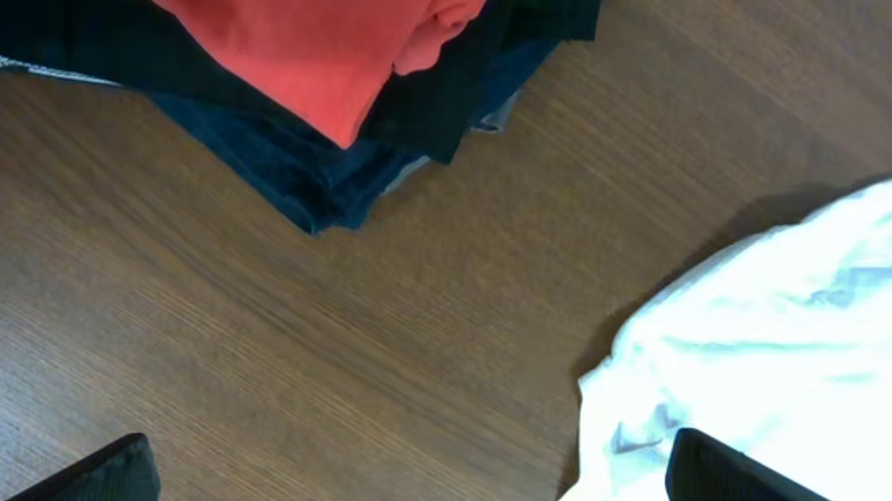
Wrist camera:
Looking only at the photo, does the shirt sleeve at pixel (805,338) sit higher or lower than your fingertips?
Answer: Higher.
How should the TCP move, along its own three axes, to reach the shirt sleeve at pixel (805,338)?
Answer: 22.6 centimetres to the right, 9.5 centimetres down, 18.6 centimetres forward.
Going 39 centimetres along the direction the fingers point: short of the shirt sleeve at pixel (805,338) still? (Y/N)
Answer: N.
